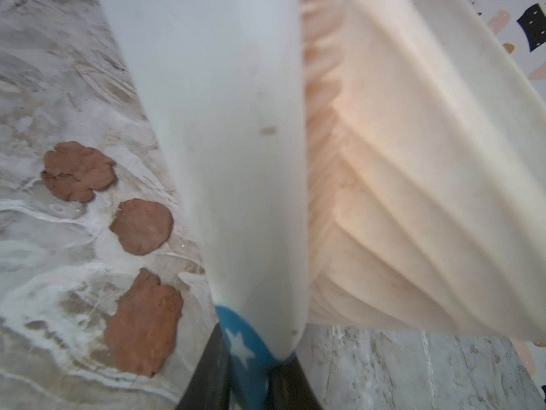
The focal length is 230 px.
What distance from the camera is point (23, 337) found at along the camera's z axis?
4.42 inches

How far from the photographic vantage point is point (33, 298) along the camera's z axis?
0.392 ft

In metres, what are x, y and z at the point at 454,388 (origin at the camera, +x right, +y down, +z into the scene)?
(0.210, 0.200, 0.293)

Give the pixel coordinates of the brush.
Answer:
[232, 160]

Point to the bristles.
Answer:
(320, 141)

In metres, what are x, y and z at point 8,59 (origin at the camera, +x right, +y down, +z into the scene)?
(-0.200, -0.102, 0.152)

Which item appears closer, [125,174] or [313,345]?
[125,174]

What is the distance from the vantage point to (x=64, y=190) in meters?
0.143

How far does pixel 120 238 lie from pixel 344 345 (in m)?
0.217

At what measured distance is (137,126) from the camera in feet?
0.623

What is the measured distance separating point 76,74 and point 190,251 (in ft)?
0.555

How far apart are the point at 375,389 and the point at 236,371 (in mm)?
228

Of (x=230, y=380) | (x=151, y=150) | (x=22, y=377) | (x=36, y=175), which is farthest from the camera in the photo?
(x=151, y=150)

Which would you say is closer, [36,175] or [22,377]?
[22,377]

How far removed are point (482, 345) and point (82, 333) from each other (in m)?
0.483

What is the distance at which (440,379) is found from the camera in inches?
11.23

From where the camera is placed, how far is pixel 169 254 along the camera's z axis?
0.168 meters

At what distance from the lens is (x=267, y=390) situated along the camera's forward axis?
0.061 m

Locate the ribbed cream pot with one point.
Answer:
[442,178]

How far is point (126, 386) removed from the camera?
0.424 ft
